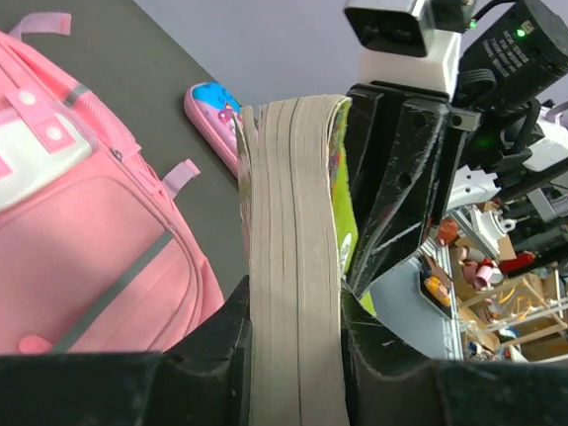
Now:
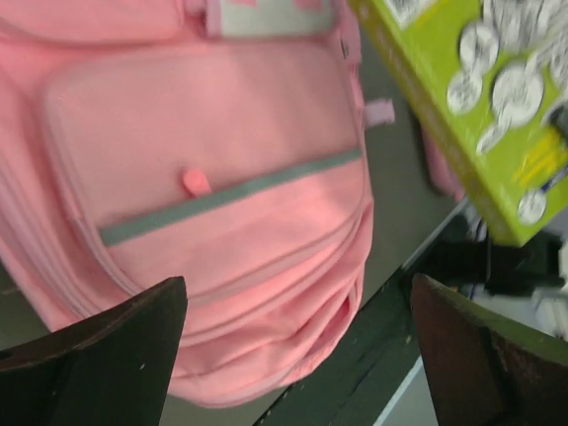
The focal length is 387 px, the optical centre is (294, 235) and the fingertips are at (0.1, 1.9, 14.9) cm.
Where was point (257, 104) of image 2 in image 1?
[57, 250]
